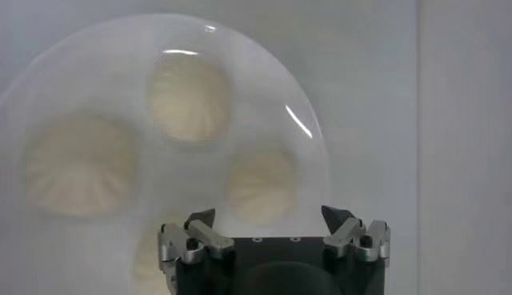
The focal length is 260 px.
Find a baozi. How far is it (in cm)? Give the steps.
Location: (264, 186)
Endpoints: (262, 151), (262, 224)
Apparent span = 224 − 151 = 73 px
True span ≈ 8.2 cm
Depth = focal length × true span ÷ apparent span = 260 × 8.2 ÷ 73 = 29.2 cm
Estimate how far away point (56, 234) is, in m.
0.217
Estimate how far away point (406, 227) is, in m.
0.399
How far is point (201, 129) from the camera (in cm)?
27.2
